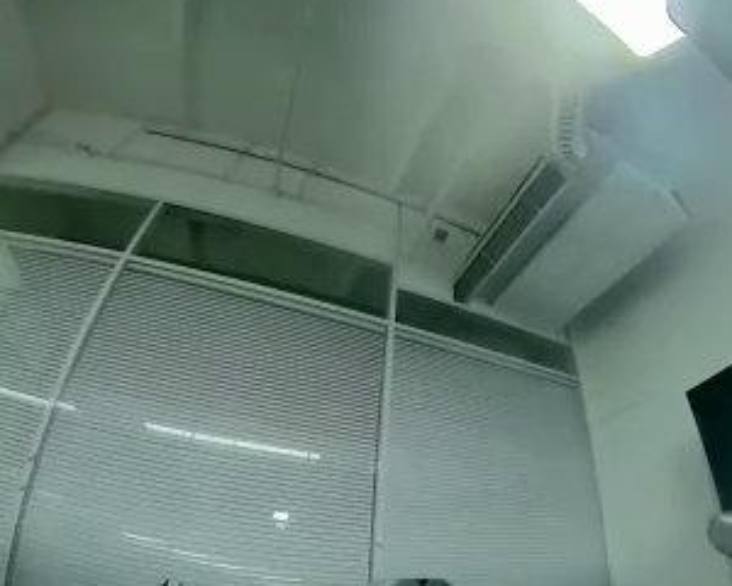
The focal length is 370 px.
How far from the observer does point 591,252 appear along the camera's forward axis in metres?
1.785

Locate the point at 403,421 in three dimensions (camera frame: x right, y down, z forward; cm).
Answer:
(16.1, 56.0, 154.5)

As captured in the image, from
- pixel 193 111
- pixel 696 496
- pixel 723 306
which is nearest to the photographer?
pixel 696 496

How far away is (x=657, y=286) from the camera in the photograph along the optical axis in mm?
1794

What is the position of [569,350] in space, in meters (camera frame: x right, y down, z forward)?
(1.365, 0.336, 2.233)

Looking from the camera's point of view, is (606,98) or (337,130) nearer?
(606,98)

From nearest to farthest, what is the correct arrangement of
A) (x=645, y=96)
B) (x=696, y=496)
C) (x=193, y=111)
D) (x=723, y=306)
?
(x=696, y=496) → (x=723, y=306) → (x=645, y=96) → (x=193, y=111)

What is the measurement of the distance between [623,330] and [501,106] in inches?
59.23

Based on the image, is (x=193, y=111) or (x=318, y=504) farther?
(x=193, y=111)

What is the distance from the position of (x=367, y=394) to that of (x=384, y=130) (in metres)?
1.600

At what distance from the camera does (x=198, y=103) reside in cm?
227.3

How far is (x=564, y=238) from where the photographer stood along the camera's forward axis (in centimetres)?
177.5

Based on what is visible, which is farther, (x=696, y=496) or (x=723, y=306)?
(x=723, y=306)

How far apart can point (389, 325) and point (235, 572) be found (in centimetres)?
128.2

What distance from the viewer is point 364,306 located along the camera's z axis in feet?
6.312

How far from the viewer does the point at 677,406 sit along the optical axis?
137.5 cm

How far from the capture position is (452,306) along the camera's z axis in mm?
2120

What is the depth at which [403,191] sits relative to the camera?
2.578 meters

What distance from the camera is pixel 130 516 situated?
3.300 ft

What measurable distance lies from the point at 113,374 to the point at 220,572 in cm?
85.3

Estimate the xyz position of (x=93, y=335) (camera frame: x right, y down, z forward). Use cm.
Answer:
(-112.5, 11.7, 138.5)

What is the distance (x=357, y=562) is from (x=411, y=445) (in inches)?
21.50

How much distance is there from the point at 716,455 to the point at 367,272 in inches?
73.77
